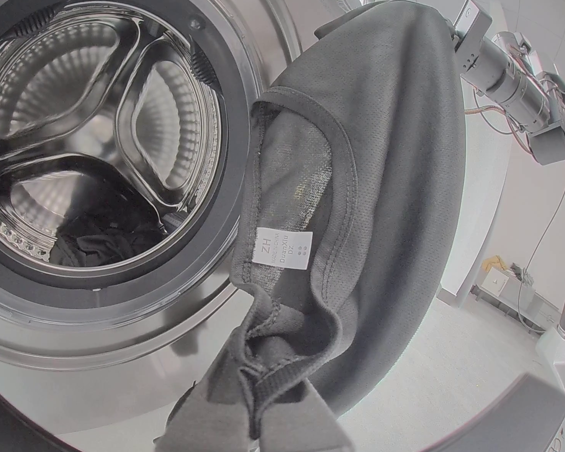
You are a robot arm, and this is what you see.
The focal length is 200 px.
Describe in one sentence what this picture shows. A gripper holds up a dark grey garment with a white label beside an open front-loading washing machine.
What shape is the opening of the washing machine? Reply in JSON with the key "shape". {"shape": "round"}
In terms of distance from the camera, by what margin does point <131, 125> exceed point <109, 334>? Answer in a sentence. Along the optical axis, point <131, 125> is offset behind point <109, 334> by 14.2 centimetres.
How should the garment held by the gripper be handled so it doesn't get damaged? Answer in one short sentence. Grip the fabric gently and avoid pulling hard on its neckline.
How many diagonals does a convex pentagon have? Five diagonals
